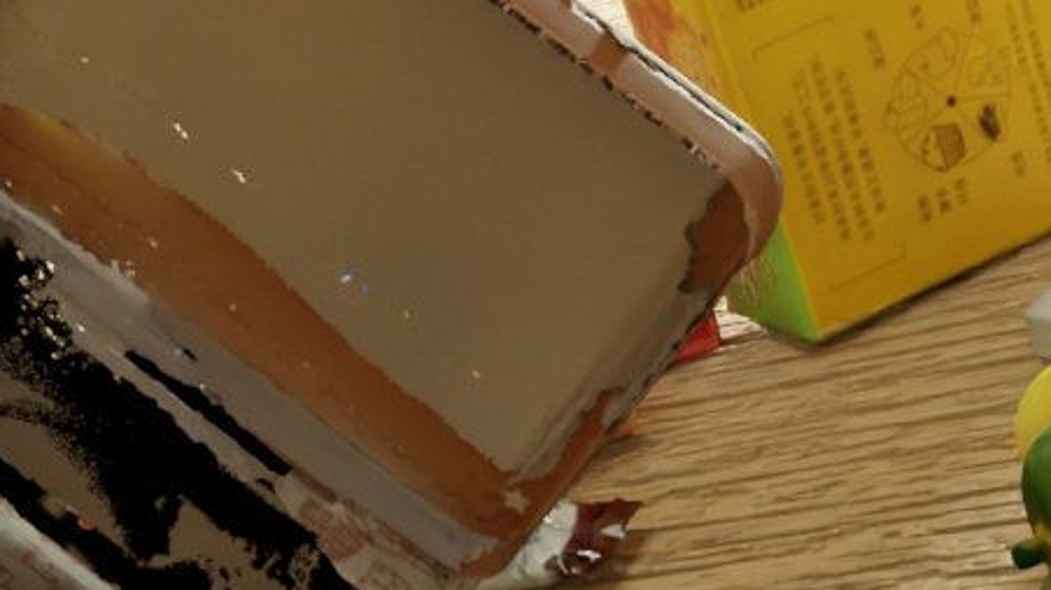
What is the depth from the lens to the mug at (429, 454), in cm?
71.6
